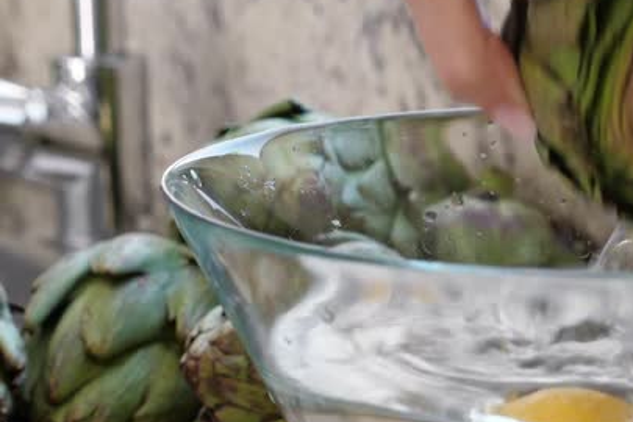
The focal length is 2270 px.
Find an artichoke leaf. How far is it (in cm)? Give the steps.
Position in the image: (71, 347)
Edges: (53, 402), (97, 278)
Size in pixels = sqrt((97 - 53)^2 + (402 - 278)^2) = 132 px
Actual size: about 5.3 cm
Depth = focal length * actual size / size in pixels = 2270 * 5.3 / 132 = 91.1 cm
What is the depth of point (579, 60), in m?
0.729
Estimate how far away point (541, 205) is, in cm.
83.5
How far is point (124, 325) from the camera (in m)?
0.919
